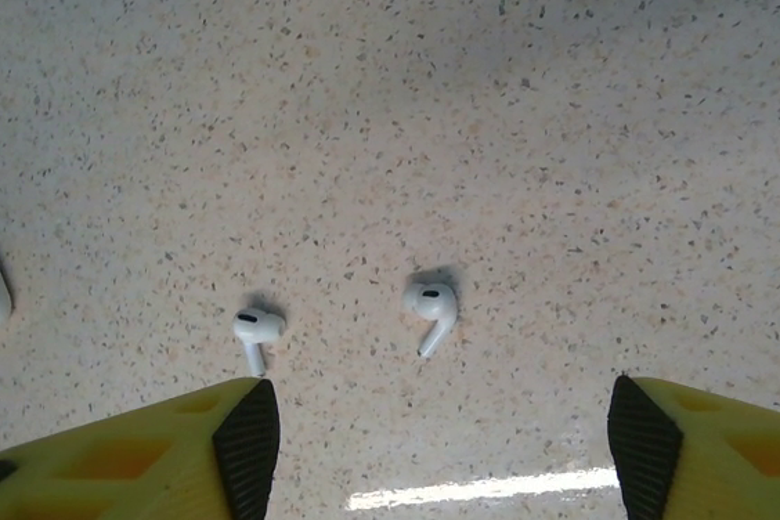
Prompt: How much farther forward along the tool axis is the white earbud near 432,302 than the fingertips?
(a) 11 cm
(b) 7 cm
Response: a

Prompt: Is the gripper pointing at the white earbud near 432,302 tightly enough, meaning within 3 cm?
(a) No
(b) Yes
Response: a

